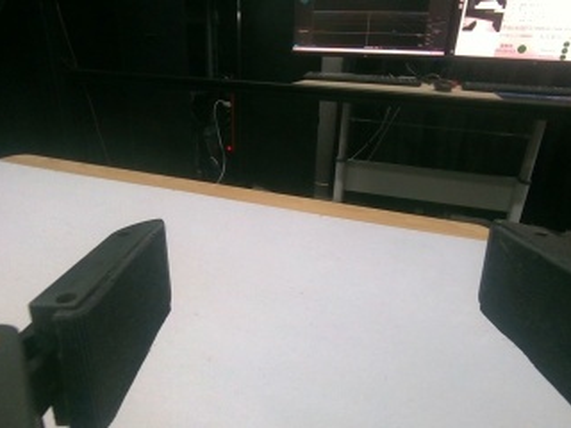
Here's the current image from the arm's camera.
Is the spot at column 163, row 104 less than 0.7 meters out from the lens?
No
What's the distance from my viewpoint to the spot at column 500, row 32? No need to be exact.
~1.5 meters
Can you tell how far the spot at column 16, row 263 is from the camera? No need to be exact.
~0.3 meters
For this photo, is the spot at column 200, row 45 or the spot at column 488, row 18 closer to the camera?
The spot at column 488, row 18
